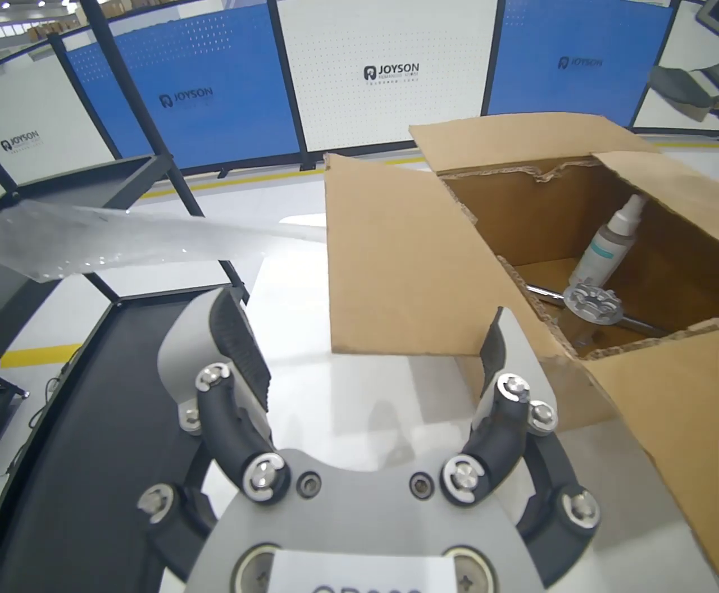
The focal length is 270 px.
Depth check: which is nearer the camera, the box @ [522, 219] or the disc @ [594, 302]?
The disc is closer.
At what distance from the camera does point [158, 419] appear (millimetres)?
Roughly 498 millimetres.
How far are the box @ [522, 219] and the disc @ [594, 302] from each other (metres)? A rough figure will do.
Approximately 0.14 metres.
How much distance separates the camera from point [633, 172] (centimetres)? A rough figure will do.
27 centimetres from the camera.
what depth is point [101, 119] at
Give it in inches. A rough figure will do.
Depth: 75 inches.
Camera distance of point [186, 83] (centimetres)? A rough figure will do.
I'd say 181 centimetres.
